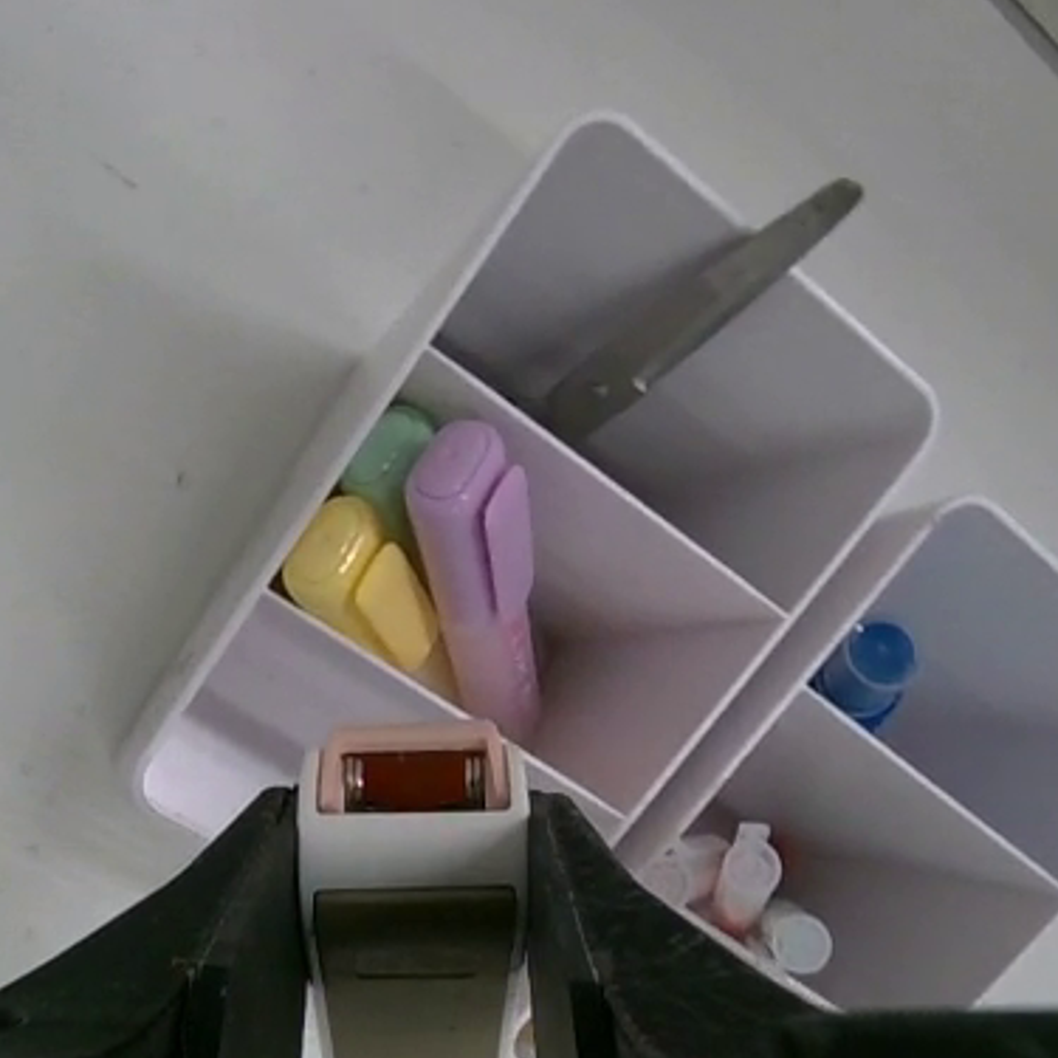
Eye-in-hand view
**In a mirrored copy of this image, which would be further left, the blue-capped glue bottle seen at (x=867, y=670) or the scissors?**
the blue-capped glue bottle

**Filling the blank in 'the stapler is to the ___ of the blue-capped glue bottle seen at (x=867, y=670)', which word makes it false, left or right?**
right

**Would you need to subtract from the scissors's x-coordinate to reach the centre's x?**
yes

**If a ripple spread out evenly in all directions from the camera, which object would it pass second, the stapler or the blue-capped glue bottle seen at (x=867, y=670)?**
the blue-capped glue bottle

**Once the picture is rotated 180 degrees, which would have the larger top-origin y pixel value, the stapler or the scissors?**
the scissors

